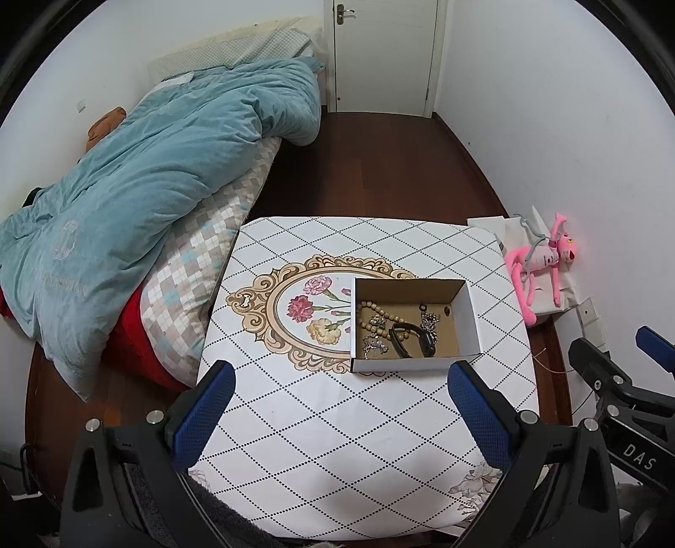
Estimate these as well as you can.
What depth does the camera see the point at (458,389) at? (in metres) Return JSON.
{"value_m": 0.097}

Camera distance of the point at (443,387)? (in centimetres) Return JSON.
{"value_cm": 35.1}

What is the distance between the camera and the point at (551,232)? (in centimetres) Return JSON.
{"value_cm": 68.6}

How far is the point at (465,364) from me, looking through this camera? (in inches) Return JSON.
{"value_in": 3.9}

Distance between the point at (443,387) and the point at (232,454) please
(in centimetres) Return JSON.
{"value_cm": 33.2}

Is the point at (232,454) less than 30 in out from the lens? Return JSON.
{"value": true}

